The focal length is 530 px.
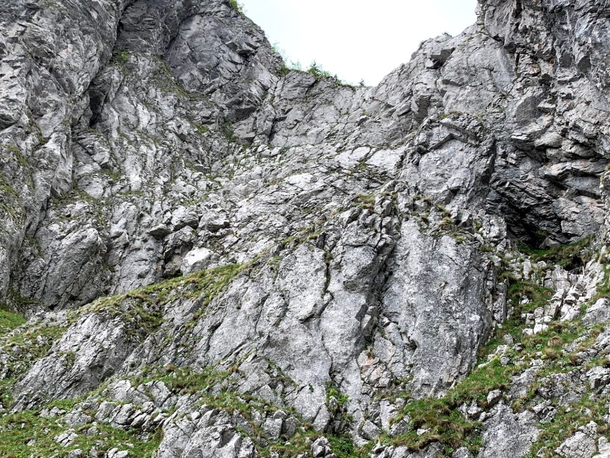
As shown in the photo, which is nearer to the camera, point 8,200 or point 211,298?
point 211,298

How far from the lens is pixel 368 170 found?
4776cm

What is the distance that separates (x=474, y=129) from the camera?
3888 centimetres

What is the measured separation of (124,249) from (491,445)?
35384 mm

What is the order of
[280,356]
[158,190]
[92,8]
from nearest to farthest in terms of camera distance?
[280,356] → [158,190] → [92,8]

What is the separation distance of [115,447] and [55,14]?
51988 mm

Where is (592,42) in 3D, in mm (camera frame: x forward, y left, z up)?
(34920, -18702, 12112)

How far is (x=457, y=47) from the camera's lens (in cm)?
4998

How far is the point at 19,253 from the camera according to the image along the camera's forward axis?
42.3 metres

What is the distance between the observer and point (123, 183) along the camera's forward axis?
52.6 m

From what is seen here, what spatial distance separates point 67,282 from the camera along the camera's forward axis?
43.0 m

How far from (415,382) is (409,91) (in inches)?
1391

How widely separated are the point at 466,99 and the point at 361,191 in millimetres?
11579

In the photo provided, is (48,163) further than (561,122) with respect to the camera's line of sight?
Yes

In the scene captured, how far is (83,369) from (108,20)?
50687 millimetres

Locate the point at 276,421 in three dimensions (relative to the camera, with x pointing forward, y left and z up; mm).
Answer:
(23641, 1275, -8615)

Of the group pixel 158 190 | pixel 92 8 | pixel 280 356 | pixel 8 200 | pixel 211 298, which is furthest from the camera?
pixel 92 8

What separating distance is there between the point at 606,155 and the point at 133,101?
164 feet

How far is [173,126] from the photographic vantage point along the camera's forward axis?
62068 mm

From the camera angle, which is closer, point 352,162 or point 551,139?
point 551,139

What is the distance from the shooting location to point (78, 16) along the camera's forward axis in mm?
61173

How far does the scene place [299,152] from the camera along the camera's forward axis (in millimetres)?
56182

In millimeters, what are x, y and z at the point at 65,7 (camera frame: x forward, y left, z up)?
(60129, 27303, 25163)
